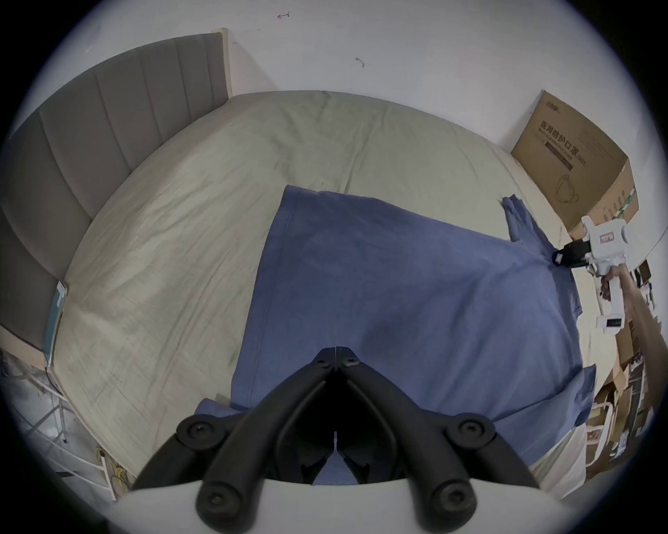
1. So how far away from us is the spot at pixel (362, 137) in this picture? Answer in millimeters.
The depth is 368 mm.
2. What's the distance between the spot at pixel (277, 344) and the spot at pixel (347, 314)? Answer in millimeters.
Just about 66 mm.
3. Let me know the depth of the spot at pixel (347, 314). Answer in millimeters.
It's about 170 mm away.
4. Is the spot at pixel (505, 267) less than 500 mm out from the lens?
Yes.
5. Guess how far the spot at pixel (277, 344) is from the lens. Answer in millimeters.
It's about 152 mm away.
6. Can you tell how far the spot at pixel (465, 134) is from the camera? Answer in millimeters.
Close to 589 mm.
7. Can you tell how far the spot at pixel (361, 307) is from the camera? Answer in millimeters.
The spot at pixel (361, 307) sits about 174 mm away.
